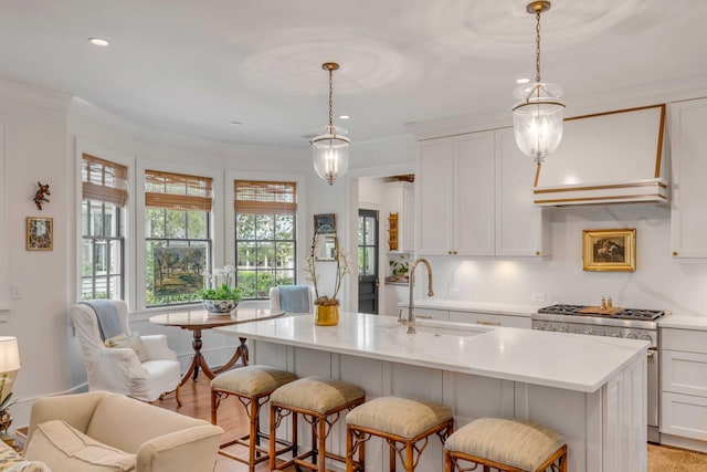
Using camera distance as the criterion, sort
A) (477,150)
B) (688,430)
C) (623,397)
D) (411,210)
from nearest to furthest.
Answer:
1. (623,397)
2. (688,430)
3. (477,150)
4. (411,210)

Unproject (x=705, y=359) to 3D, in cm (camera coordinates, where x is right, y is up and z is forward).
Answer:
(240, -84, 364)

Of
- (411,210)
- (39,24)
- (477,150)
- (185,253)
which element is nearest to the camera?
(39,24)

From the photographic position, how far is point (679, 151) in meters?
3.98

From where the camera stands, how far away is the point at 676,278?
13.9ft

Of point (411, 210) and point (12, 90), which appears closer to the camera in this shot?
point (12, 90)

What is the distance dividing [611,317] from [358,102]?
263 cm

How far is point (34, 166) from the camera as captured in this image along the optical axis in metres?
4.29

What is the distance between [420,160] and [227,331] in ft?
9.23

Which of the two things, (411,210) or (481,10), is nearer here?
(481,10)

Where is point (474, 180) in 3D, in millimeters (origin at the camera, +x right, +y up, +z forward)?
(1133, 517, 4996)

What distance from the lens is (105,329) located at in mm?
4516

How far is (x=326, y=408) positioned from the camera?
2.80m

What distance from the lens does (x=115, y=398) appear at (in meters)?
2.19

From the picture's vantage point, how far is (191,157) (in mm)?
6125

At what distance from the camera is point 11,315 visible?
13.6ft

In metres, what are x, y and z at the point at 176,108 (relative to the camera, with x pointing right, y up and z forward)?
(-1.59, 1.14, 4.79)

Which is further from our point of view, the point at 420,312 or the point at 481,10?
the point at 420,312

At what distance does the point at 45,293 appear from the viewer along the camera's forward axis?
436 centimetres

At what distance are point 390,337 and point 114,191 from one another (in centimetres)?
352

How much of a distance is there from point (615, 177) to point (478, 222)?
1.27m

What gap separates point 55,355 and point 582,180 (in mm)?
4522

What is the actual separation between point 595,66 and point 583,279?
1.87m
